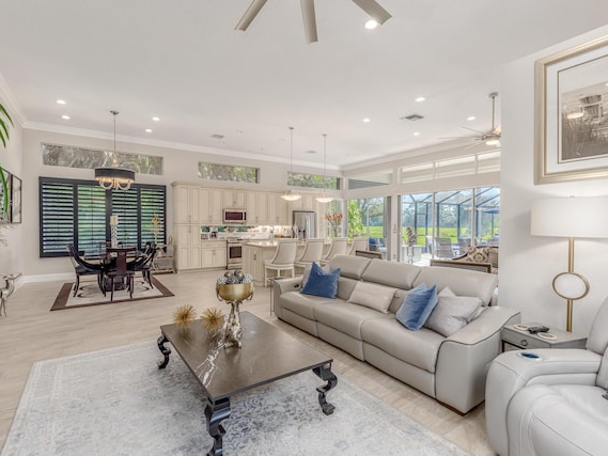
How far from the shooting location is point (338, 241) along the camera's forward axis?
6.79 metres

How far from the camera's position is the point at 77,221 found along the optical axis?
711 cm

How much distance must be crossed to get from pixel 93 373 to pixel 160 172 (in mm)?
6379

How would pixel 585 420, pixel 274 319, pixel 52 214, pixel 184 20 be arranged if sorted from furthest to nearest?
1. pixel 52 214
2. pixel 274 319
3. pixel 184 20
4. pixel 585 420

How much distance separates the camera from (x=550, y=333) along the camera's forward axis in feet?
7.64

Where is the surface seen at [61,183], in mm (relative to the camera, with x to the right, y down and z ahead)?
(-5410, -996, 6885)

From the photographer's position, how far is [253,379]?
2.01 m

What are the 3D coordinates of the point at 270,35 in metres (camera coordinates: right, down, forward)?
(-0.38, -2.17, 3.58)

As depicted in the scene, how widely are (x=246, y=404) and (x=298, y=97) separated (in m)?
4.63

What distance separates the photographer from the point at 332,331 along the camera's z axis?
3402mm

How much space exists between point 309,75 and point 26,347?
479 cm

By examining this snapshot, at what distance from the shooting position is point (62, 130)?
22.4ft

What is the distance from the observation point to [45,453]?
1.86 m

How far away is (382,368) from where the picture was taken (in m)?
2.87

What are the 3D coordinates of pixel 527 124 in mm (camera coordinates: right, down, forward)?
(1947, -905, 2841)

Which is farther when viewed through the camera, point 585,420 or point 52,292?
point 52,292

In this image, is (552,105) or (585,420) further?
(552,105)

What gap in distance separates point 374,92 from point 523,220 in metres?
3.24

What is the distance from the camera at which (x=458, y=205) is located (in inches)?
331

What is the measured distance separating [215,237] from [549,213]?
7781 mm

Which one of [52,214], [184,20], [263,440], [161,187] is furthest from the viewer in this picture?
[161,187]

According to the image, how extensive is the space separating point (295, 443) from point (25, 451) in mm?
1644

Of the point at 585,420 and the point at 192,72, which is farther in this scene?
the point at 192,72
